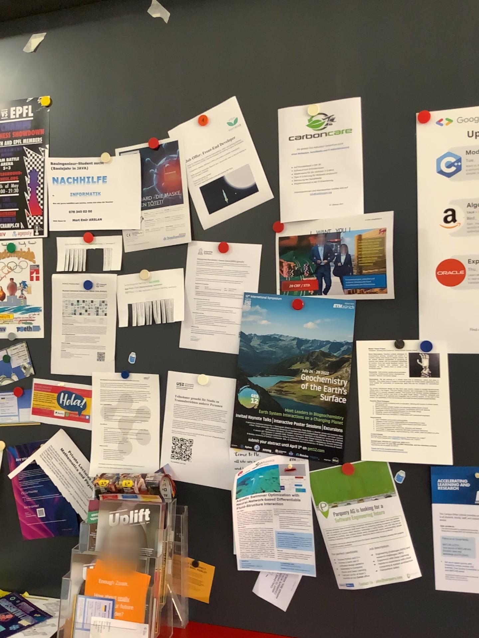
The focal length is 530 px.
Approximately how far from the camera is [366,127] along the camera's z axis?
4.35 ft

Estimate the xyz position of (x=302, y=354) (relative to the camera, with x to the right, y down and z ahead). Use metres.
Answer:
(0.16, 0.11, 1.37)

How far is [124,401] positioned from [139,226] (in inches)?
19.5

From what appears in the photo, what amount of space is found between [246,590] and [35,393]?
83 cm

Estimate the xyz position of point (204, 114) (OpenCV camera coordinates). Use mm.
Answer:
(-93, -539, 1451)

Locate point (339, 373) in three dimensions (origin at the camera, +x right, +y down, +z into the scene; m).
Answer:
(0.26, 0.16, 1.35)

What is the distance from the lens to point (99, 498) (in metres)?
1.45

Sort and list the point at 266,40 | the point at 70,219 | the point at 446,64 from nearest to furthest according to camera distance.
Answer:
the point at 446,64 → the point at 266,40 → the point at 70,219

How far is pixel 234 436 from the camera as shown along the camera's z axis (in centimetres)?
141

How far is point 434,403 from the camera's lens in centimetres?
127

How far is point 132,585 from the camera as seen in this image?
4.24 ft

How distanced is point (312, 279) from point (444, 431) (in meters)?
0.48

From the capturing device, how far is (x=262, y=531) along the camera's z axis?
138 centimetres

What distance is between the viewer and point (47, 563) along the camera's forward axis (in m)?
1.57

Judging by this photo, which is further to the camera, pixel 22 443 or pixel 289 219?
pixel 22 443

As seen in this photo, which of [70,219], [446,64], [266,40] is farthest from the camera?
[70,219]

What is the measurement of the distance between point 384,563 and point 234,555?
38cm

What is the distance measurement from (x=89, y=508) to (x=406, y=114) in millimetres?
1347

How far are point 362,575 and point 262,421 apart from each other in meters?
0.44

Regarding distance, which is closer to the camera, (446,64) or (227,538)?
(446,64)

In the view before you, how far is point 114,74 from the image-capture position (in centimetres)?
153

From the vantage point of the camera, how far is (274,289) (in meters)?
1.39
